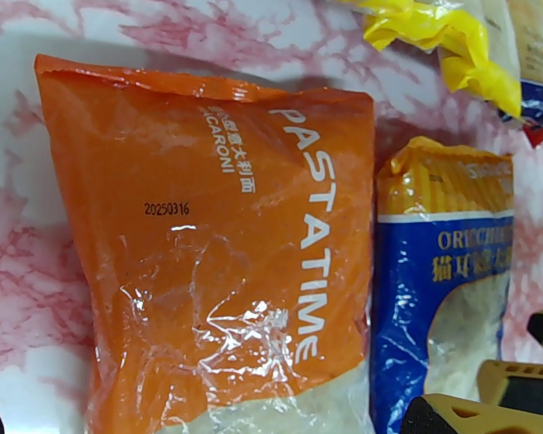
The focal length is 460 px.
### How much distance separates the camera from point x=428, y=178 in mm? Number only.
291

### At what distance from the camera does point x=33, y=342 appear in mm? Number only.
173

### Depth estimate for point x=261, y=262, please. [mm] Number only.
184

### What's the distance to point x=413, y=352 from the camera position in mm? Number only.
285

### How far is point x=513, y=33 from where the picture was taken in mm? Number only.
269

